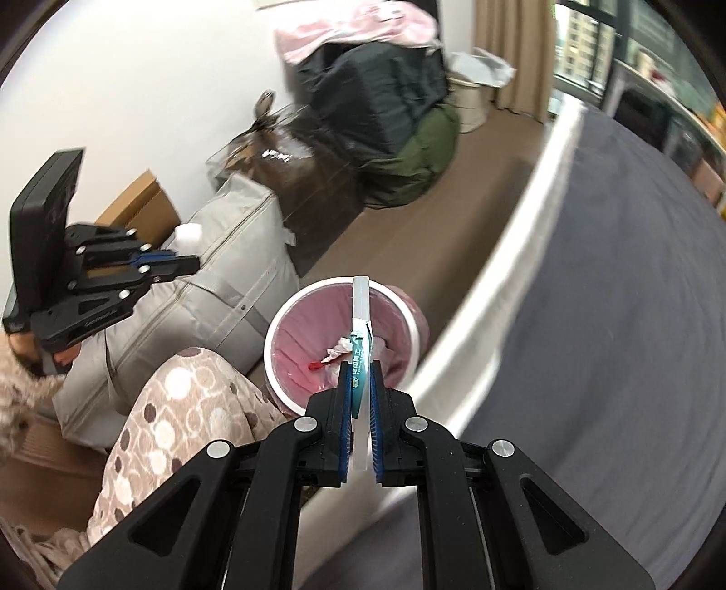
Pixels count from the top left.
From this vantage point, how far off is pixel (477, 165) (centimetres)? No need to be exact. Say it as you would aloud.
one hundred five centimetres

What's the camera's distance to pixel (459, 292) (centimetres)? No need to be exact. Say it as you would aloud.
seventy-seven centimetres

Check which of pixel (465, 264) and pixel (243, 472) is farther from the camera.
pixel (465, 264)

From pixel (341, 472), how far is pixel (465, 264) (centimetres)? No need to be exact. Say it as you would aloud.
eighty-four centimetres

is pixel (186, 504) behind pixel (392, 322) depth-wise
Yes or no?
no

